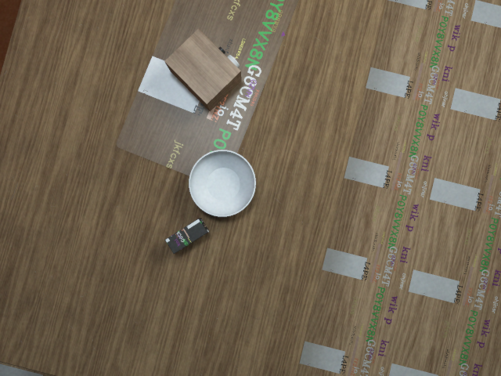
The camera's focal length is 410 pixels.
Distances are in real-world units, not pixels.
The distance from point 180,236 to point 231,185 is 125 millimetres.
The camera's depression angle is 87°.
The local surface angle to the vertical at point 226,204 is 57°.
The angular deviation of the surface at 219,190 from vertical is 90°.
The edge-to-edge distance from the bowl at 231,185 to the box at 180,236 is 15 millimetres.
